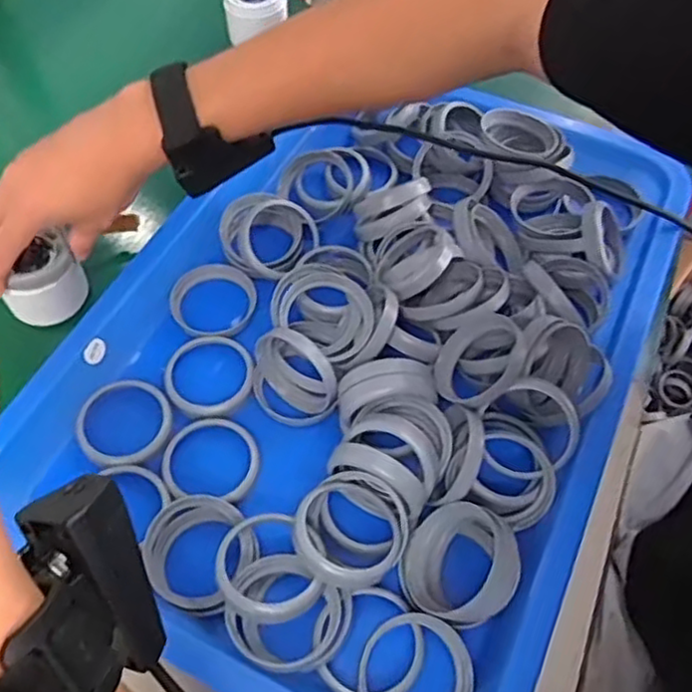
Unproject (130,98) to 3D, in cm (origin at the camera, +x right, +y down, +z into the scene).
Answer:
(-12.9, -14.9, 40.7)

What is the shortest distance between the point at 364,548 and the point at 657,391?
795 mm

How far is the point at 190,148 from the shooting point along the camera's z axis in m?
0.397

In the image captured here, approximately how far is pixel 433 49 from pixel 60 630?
0.322m

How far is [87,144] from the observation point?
41.3 centimetres

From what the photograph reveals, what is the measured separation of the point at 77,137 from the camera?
41.4cm

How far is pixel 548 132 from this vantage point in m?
0.536

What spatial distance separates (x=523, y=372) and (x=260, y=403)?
6.39 inches

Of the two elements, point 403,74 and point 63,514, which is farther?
point 403,74

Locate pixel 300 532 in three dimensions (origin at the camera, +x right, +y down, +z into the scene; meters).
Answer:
(-0.025, 0.099, 0.364)

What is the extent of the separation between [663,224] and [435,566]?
291mm

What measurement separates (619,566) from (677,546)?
0.141 feet

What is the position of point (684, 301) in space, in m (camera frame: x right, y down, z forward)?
(0.520, -0.069, 1.072)

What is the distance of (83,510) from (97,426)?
201 mm

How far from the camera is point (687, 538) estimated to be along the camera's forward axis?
0.505 metres

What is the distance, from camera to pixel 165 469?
0.407 metres

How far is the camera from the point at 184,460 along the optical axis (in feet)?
1.360

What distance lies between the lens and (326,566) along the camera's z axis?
0.349 metres

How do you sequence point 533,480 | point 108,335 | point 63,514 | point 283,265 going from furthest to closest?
1. point 283,265
2. point 108,335
3. point 533,480
4. point 63,514

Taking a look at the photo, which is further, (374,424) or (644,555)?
(644,555)

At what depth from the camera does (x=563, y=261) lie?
18.67 inches

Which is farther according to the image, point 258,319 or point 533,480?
point 258,319

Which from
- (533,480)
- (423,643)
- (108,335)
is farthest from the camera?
(108,335)
